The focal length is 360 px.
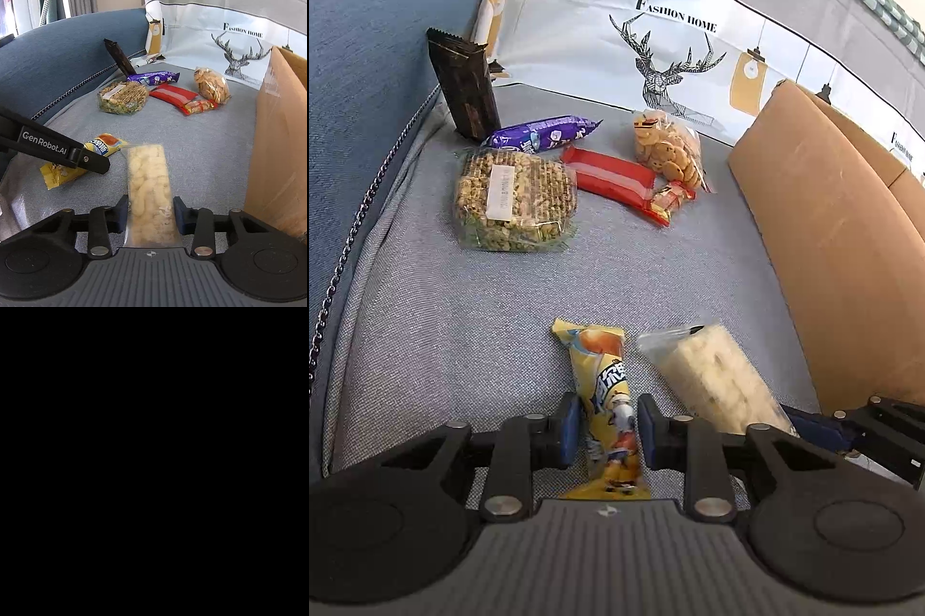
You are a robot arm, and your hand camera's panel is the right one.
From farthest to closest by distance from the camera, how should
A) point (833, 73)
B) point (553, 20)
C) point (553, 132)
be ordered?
point (833, 73) > point (553, 20) > point (553, 132)

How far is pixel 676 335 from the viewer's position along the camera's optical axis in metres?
0.200

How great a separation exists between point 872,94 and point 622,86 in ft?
1.838

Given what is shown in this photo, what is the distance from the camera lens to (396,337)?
153 millimetres

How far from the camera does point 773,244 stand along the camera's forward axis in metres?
0.305

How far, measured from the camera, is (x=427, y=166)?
229 mm

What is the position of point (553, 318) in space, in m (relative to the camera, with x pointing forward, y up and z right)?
(0.196, -0.006, -0.035)

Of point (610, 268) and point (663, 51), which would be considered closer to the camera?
point (610, 268)

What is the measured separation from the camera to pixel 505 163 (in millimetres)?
221

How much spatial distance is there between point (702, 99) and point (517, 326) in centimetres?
47.6

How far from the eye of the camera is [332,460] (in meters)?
0.108

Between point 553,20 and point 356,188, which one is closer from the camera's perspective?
point 356,188

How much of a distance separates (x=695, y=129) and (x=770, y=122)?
121 mm

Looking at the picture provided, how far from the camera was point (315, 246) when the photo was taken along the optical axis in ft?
0.344

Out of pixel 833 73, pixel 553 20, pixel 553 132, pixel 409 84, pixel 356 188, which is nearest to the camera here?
pixel 356 188

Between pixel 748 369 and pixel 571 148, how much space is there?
23.0cm

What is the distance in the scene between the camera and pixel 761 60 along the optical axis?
1.522 ft

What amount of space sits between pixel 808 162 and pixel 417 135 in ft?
1.092

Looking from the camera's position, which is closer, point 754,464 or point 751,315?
point 754,464

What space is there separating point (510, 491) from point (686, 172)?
302 mm

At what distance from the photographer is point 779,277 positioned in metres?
0.295

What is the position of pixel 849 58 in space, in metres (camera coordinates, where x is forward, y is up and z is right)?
(0.456, 0.495, 0.459)

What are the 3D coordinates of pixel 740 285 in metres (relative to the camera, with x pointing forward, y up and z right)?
(0.271, 0.018, 0.098)
